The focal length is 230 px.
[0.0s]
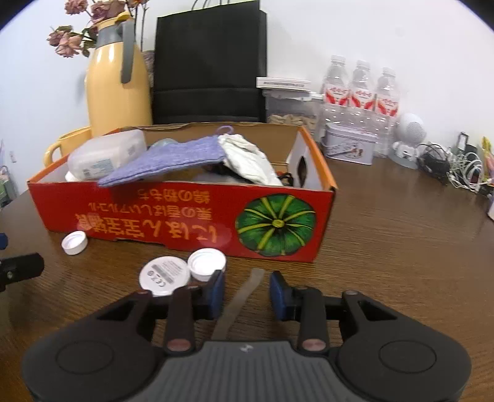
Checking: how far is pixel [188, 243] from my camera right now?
It's about 191 millimetres away.
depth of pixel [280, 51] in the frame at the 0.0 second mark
Approximately 436 millimetres.
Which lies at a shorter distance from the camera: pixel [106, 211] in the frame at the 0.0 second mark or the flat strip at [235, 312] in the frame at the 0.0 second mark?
The flat strip at [235, 312] in the frame at the 0.0 second mark sits closer.
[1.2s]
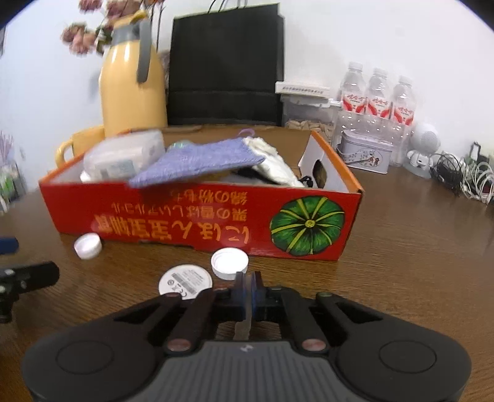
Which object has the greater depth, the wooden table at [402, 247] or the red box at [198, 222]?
That's the wooden table.
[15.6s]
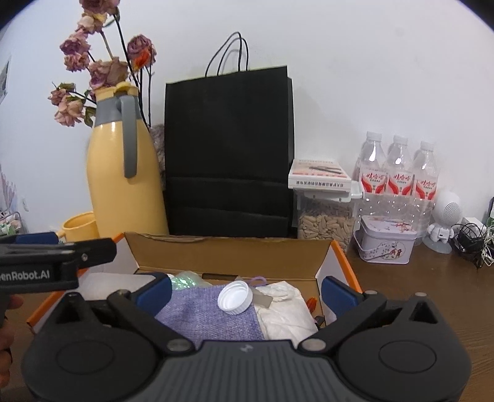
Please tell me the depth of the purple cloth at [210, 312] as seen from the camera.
Somewhere near 182 millimetres.
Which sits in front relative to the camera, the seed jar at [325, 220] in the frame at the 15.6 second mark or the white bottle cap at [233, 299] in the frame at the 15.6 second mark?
The white bottle cap is nearer.
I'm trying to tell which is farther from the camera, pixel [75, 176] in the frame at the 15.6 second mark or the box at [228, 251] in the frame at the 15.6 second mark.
It would be pixel [75, 176] in the frame at the 15.6 second mark.
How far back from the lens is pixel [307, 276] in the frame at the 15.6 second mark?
It's roughly 324 millimetres from the lens.
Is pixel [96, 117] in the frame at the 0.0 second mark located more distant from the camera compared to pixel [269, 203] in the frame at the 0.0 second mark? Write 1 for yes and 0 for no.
1
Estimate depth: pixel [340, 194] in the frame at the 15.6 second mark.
I'd estimate 334 millimetres.
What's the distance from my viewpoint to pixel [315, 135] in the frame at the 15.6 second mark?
Pixel [315, 135] in the frame at the 15.6 second mark sits about 447 millimetres away.
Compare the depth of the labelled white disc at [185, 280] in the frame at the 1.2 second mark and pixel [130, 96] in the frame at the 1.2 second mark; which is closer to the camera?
The nearer one is the labelled white disc at [185, 280] in the frame at the 1.2 second mark.
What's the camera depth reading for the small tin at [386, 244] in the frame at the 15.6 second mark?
Around 348 millimetres.
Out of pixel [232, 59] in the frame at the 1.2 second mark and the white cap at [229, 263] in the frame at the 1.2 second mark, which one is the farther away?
Pixel [232, 59] in the frame at the 1.2 second mark is more distant.
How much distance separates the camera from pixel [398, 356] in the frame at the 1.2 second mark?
I'd estimate 43 millimetres.
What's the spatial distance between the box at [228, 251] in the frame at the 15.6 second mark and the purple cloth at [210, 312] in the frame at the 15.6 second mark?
Roughly 139 millimetres in a straight line.
